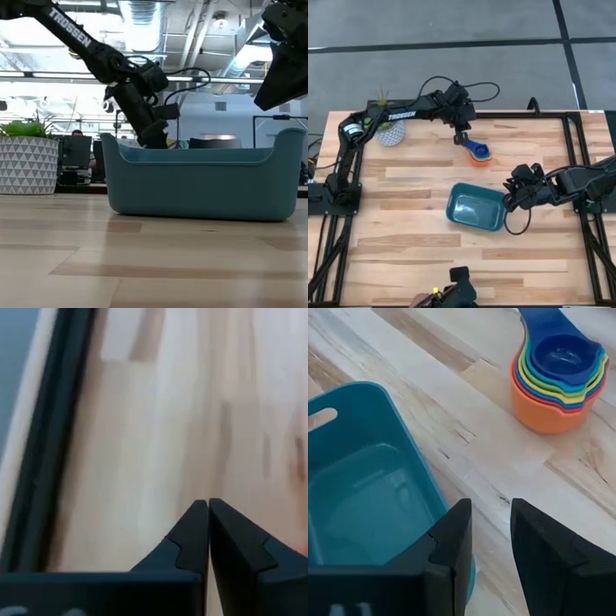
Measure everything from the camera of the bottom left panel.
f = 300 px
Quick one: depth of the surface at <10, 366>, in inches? Around 44.9 inches.
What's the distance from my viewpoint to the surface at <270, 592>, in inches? Around 2.0 inches.
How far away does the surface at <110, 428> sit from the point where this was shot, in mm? Around 202 millimetres.
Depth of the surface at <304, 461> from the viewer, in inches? Around 7.0 inches.
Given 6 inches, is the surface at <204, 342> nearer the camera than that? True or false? False.
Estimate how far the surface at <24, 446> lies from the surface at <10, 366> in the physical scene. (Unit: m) Around 1.108 metres.
